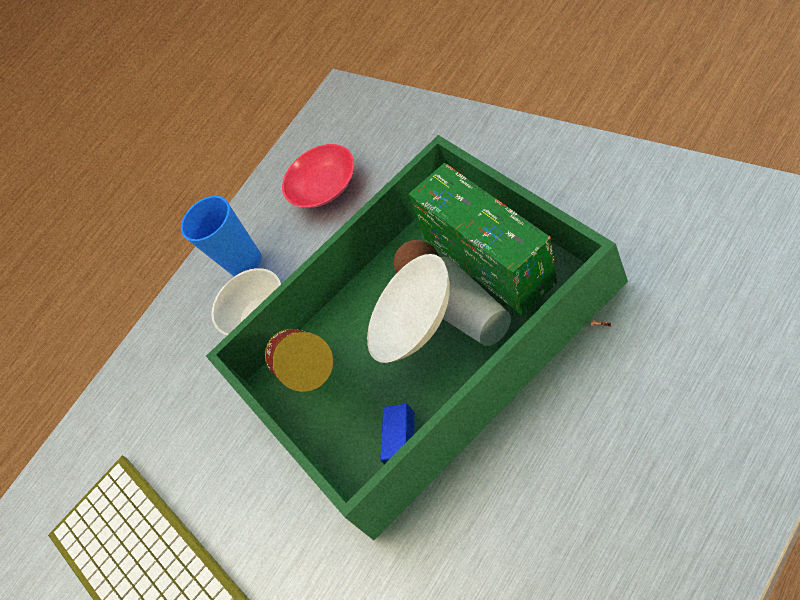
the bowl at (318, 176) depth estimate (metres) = 1.29
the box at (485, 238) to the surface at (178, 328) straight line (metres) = 0.50
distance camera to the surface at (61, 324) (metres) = 2.38
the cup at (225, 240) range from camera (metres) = 1.17
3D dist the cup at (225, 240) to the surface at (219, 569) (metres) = 0.42
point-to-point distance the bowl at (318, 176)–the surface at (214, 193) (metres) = 1.21
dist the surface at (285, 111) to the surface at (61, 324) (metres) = 0.83
